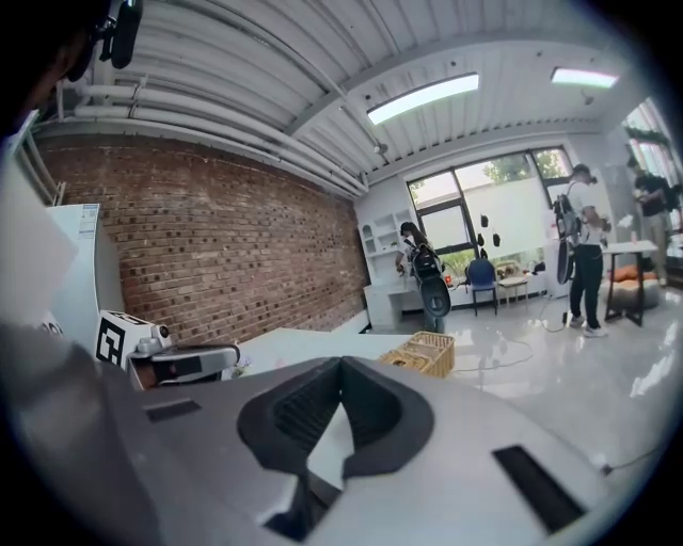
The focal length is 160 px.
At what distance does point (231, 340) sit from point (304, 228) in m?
1.455

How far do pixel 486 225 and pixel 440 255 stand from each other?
1.017m

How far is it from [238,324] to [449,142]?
3867 mm

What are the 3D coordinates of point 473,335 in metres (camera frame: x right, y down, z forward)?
(1.533, 0.703, 1.562)

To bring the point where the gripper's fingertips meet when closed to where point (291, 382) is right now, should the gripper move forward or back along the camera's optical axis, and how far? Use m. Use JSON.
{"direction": "back", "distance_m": 0.028}

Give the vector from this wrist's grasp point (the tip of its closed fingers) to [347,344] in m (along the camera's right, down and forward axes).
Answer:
(0.019, 0.274, 0.628)

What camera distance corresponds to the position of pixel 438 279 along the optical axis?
162.1cm

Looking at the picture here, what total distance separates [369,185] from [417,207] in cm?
103.5

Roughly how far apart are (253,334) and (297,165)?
1961mm

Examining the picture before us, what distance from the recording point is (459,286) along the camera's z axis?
2445mm

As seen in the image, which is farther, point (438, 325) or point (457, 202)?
point (457, 202)

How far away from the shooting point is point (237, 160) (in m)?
1.239

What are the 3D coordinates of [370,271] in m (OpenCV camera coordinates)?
(0.487, -0.096, 2.978)

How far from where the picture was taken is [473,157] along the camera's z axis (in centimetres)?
201.5

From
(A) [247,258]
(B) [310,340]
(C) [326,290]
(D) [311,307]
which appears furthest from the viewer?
(C) [326,290]

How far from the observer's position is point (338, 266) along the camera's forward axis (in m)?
2.397

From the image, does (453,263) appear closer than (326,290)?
No

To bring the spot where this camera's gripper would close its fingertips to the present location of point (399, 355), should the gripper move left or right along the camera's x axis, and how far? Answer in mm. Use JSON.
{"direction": "right", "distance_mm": 144}

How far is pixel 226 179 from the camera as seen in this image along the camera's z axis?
1.153 m

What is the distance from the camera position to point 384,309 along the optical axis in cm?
251.4

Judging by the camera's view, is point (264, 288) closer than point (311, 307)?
Yes

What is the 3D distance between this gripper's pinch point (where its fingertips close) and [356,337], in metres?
0.739

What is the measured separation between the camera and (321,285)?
202.3cm

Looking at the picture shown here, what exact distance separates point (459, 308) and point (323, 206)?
2797 millimetres

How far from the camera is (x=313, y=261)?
1.962m

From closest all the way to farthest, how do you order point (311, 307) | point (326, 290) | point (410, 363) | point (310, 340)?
point (410, 363) → point (310, 340) → point (311, 307) → point (326, 290)

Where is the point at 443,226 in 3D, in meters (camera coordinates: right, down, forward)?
(1.842, -0.936, 2.671)
